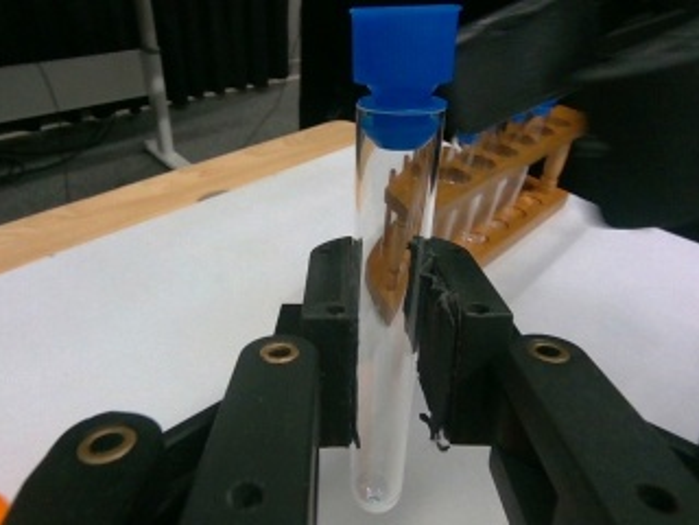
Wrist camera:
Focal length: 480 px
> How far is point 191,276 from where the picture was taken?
Around 32.2 cm
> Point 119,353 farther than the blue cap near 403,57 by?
Around 20.5 cm
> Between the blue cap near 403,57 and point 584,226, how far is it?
Around 41.1 cm
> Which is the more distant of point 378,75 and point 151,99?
Point 151,99
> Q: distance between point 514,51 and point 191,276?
Around 26.1 cm
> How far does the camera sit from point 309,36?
Around 134.1 cm
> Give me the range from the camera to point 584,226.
Around 41.9 cm
